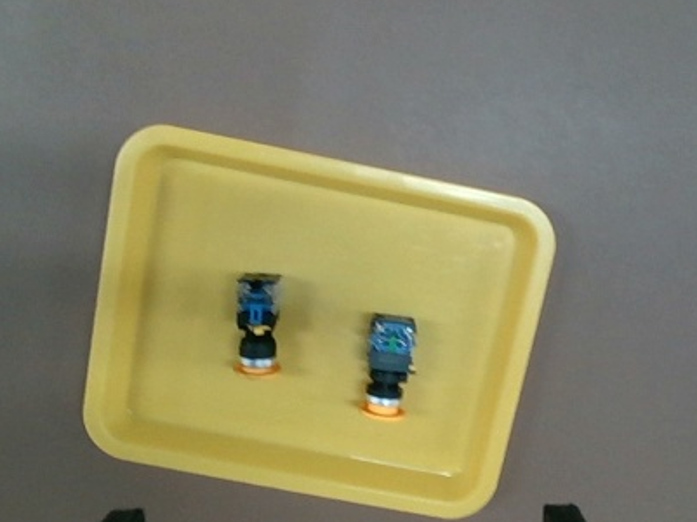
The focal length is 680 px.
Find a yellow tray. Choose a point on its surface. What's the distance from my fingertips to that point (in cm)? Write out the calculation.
Where the fingertips would meet: at (345, 517), depth ≈ 16.4 cm
Yellow tray: at (169, 348), depth ≈ 54.3 cm
Forward = object depth - fingertip depth = 54.3 - 16.4 = 37.9 cm
Right of the fingertips ≈ -16.8 cm
Down from the fingertips ≈ 0.2 cm
Straight-line distance = sqrt(forward^2 + right^2 + down^2) = sqrt(37.9^2 + (-16.8)^2 + 0.2^2) = 41.5 cm
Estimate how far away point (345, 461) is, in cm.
55.6
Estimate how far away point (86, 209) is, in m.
0.52
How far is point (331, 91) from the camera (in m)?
0.51
